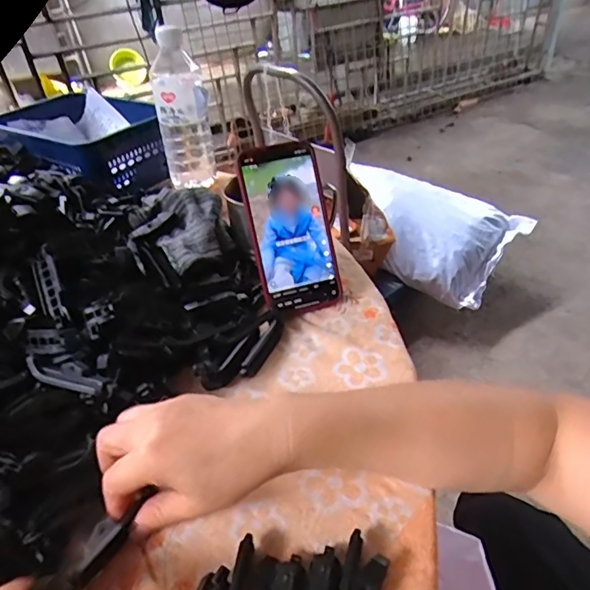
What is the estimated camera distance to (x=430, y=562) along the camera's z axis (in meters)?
0.297

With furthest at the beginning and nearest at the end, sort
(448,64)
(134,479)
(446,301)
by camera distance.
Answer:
1. (448,64)
2. (446,301)
3. (134,479)

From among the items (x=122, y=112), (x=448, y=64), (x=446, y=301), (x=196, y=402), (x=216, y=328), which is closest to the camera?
(x=196, y=402)

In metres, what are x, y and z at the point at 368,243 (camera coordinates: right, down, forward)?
(0.197, -0.139, 1.313)

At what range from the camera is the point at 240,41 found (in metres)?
1.959

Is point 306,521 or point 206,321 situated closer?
point 306,521

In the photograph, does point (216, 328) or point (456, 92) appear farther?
point (456, 92)

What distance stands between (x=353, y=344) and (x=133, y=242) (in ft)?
0.797

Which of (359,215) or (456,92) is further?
(456,92)

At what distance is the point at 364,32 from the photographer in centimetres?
196.0

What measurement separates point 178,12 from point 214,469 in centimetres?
199.9

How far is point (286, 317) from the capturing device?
0.475 m

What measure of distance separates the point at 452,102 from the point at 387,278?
135.9 centimetres

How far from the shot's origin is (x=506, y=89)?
2556mm

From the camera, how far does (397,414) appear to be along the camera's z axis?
0.328 meters

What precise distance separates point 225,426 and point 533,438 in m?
0.209

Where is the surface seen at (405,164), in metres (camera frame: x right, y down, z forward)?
(0.511, -0.602, 2.250)

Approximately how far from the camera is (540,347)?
1.480 meters

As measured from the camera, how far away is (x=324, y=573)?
273 mm

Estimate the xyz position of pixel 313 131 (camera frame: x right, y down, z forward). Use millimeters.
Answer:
(84, -732, 2185)

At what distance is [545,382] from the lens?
1.407m

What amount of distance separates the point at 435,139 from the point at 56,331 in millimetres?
2196

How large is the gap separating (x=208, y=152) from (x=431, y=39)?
1.873 metres
